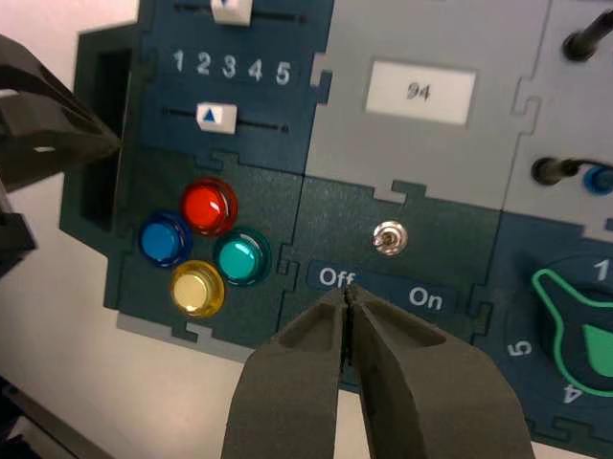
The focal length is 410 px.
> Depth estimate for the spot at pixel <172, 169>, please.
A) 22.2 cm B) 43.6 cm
A
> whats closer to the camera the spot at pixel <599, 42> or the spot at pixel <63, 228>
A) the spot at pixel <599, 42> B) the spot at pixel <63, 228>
A
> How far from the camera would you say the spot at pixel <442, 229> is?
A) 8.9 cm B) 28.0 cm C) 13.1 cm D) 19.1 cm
D
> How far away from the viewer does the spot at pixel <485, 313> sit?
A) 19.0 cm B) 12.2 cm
A
